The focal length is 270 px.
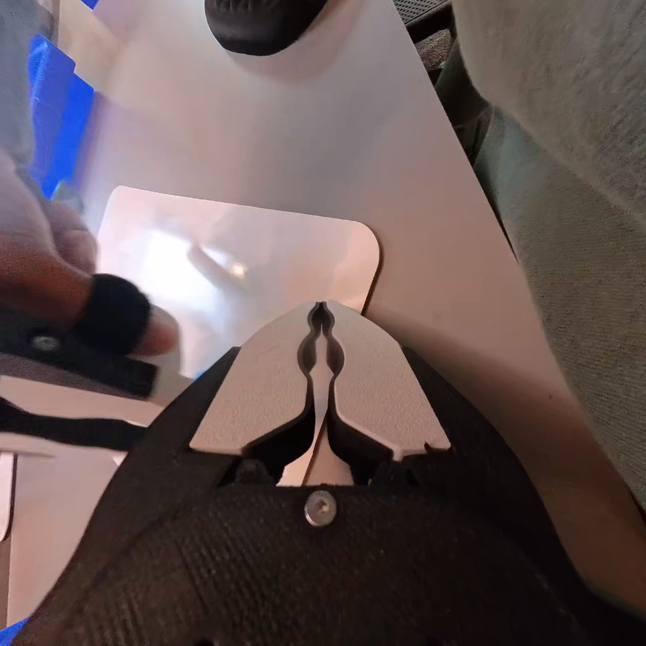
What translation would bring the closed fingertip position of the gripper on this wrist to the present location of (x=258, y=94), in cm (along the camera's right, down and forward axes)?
(-4.7, -15.8, 5.4)

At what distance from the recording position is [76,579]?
0.145ft

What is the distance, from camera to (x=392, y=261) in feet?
0.45

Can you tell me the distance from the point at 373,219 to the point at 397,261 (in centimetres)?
2.8

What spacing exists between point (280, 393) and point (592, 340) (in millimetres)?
102

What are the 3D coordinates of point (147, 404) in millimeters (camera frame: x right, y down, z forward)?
(-72, 33, 111)

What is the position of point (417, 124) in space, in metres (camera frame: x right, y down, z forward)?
(0.048, -0.100, 0.137)

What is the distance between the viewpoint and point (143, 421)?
0.385 ft

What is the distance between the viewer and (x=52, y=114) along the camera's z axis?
321mm

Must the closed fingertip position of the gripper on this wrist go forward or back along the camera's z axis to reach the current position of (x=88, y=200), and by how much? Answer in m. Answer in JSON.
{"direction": "forward", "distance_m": 0.181}

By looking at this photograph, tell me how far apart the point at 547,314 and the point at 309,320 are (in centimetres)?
9.1

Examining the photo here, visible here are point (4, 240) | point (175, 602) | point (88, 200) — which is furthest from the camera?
point (88, 200)

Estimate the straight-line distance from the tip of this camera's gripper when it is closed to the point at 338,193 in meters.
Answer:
0.07

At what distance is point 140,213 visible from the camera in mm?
259

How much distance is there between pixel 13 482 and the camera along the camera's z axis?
0.33 m

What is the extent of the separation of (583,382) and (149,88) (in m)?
0.42

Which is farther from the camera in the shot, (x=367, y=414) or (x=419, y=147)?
(x=419, y=147)

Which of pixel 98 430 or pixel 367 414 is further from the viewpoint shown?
pixel 98 430

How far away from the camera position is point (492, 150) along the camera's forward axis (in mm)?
117

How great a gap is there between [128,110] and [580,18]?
401 mm

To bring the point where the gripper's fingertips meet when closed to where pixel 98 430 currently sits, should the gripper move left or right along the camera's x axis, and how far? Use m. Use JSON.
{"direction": "left", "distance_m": 0.117}

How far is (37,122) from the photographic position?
31.1cm

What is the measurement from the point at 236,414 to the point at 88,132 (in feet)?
1.58

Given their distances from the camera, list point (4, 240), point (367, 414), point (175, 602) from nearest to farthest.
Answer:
1. point (175, 602)
2. point (367, 414)
3. point (4, 240)

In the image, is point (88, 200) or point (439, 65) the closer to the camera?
point (439, 65)

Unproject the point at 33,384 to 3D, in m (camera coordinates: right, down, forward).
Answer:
(-0.095, 0.020, 0.089)

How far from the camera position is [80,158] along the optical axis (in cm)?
35.4
